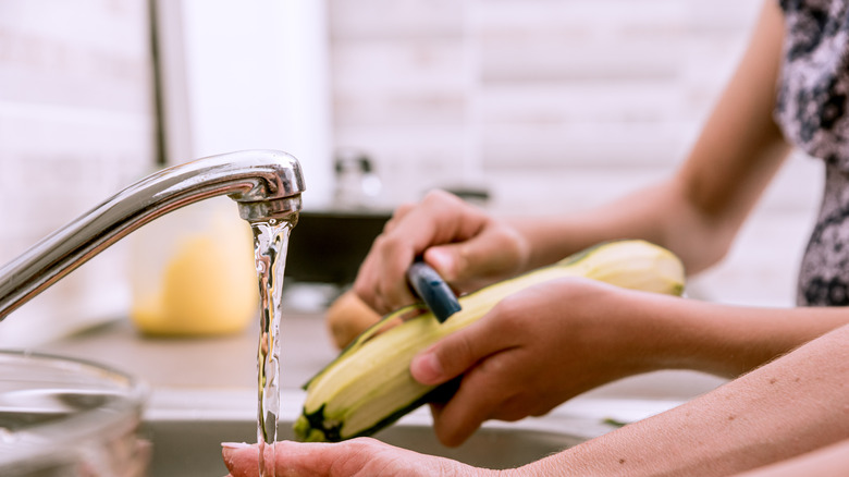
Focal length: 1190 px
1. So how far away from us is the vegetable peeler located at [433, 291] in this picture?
74.6 centimetres
